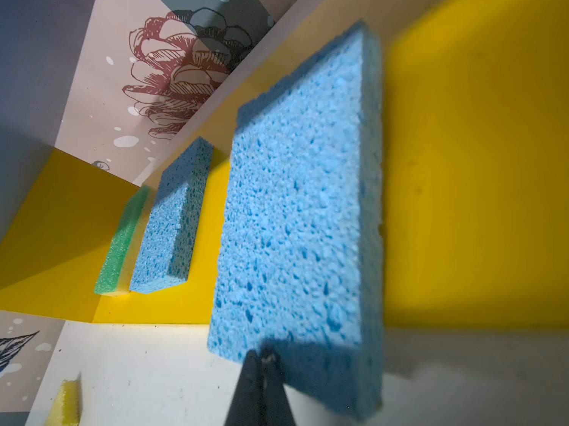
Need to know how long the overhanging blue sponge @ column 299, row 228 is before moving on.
Approximately 12.2 centimeters.
